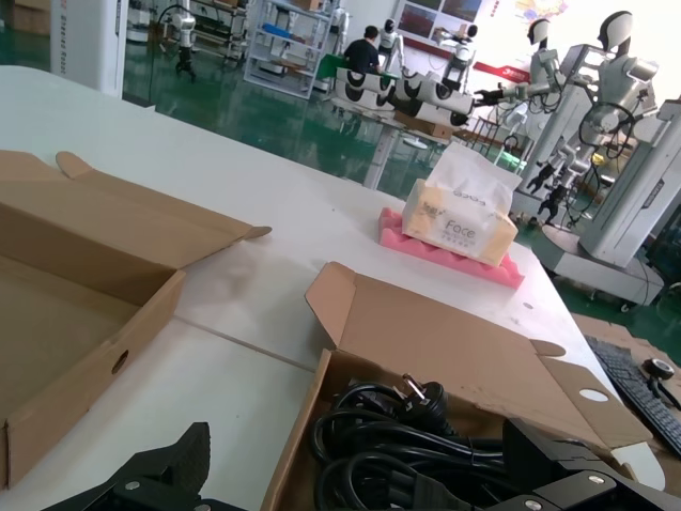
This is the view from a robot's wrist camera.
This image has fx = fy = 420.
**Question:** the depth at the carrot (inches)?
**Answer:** No carrot visible.

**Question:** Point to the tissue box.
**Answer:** x=458, y=218

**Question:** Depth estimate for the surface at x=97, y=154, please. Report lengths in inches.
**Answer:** 26.9 inches.

